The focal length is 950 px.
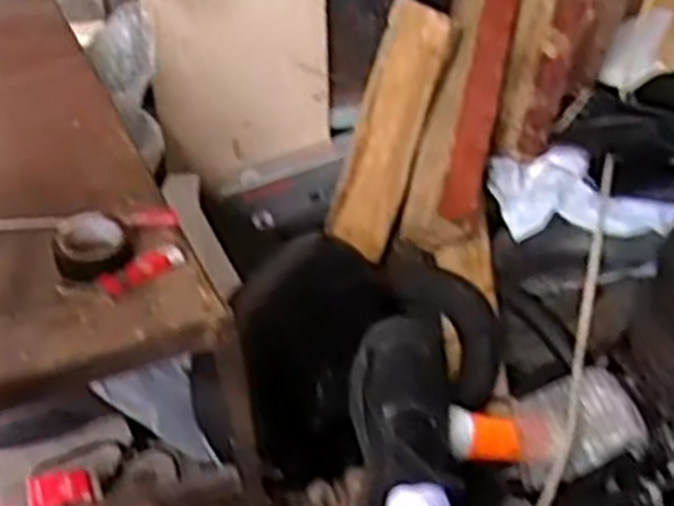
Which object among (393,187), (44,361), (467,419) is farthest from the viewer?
(393,187)

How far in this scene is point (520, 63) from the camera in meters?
1.282

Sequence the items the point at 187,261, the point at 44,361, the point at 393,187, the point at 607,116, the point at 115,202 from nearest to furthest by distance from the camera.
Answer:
the point at 44,361
the point at 187,261
the point at 115,202
the point at 607,116
the point at 393,187

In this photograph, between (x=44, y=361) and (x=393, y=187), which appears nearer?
(x=44, y=361)

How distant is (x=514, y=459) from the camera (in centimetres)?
103.2

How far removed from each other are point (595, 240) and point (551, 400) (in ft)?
0.690

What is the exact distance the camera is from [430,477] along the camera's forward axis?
878 mm

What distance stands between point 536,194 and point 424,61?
0.739ft

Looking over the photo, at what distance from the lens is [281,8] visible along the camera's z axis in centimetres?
123.0

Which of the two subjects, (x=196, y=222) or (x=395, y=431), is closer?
(x=395, y=431)

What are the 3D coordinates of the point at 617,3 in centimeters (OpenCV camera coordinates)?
(36.1, -32.0, 125.9)

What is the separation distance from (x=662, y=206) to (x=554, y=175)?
139 mm

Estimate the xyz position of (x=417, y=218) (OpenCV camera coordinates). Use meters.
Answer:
(0.100, -0.042, 1.191)

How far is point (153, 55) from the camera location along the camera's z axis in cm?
119.5

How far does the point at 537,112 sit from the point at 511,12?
14.9 cm

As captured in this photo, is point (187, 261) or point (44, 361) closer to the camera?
point (44, 361)

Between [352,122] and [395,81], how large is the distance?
9.5 cm

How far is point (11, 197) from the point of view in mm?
908

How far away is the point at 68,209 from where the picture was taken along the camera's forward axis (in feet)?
2.944

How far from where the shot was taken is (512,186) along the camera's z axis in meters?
1.226

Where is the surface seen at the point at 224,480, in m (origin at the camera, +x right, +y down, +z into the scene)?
(-0.107, 0.217, 0.890)

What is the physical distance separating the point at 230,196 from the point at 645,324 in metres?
0.591

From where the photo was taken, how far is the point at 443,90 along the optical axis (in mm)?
1241
